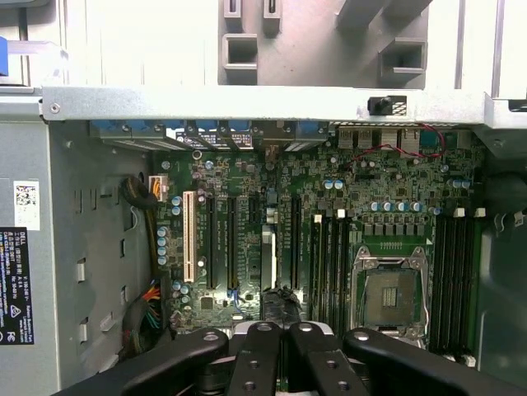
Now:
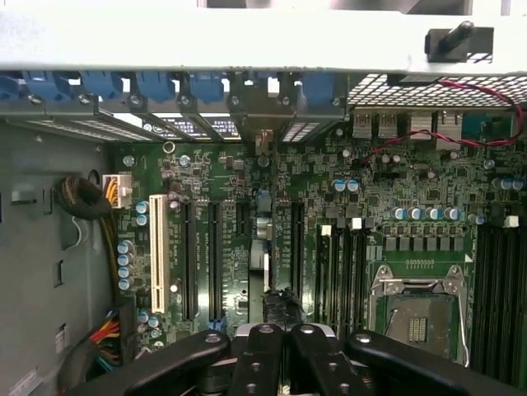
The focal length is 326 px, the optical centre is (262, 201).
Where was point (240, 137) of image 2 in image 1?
[252, 147]
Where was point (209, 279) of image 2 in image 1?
[227, 257]
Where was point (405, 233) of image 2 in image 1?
[379, 221]
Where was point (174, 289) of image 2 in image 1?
[201, 264]
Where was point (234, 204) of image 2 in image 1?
[247, 198]
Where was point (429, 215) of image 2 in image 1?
[398, 208]
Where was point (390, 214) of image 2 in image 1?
[368, 206]
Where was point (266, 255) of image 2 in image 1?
[273, 236]
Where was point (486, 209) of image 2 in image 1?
[442, 203]
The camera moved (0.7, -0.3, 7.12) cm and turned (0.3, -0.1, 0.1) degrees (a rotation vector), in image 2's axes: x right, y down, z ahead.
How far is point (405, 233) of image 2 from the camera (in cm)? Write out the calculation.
Match in image 1: (379, 221)
Lens distortion: small
With the camera's turn undone = (379, 221) rotated by (-0.3, 0.1, -0.1) degrees = (380, 223)
Shift in x = 380 - 405 = -25 px
Pixels from centre = 380 - 262 = 118 px
Depth = (focal length × move right - pixels from centre × move ahead) / shift = (326 × 0.7 - 118 × 7.12) / (-25) = (228.2 - 840.16) / (-25) = -611.96 / (-25) = 24.5 cm
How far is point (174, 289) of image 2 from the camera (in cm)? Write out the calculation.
Match in image 1: (201, 264)
Lens distortion: small
With the camera's turn undone = (201, 264) rotated by (-0.3, 0.1, -0.1) degrees = (202, 266)
Shift in x = 202 - 174 = 28 px
Pixels from centre = 202 - 262 = -60 px
Depth = (focal length × move right - pixels from centre × move ahead) / shift = (326 × 0.7 - (-60) × 7.12) / 28 = (228.2 - (-427.2)) / 28 = 655.4 / 28 = 23.4 cm
